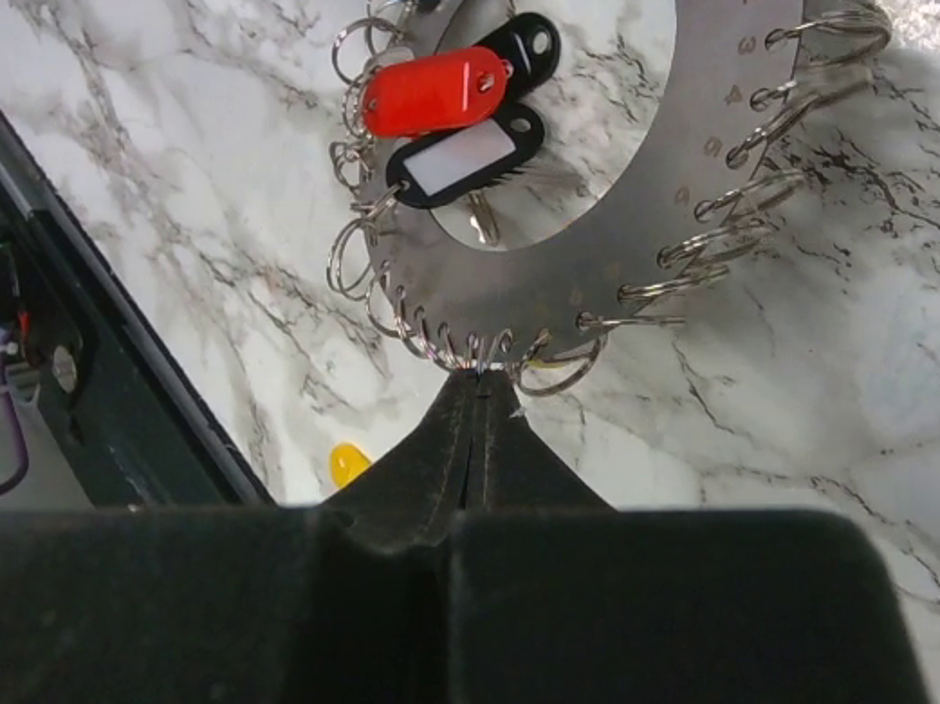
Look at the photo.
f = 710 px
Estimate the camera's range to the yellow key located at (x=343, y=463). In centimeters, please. 29.2 centimeters
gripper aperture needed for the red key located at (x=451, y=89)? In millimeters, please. 20 millimeters
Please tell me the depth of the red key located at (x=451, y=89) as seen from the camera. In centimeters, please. 19.0 centimeters
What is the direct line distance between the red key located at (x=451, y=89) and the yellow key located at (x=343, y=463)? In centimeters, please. 17.0 centimeters
